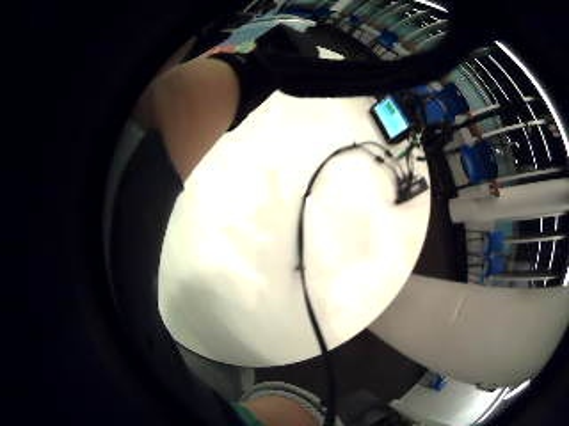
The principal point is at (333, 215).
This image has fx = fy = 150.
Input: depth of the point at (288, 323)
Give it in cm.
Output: 20.5 centimeters
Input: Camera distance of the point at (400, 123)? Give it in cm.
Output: 29.9 centimeters
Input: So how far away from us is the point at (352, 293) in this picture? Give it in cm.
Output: 25.6 centimeters
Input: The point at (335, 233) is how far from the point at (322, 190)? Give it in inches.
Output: 3.2 inches
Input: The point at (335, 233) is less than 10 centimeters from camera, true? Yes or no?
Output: No
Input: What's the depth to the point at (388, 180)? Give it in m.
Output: 0.339 meters
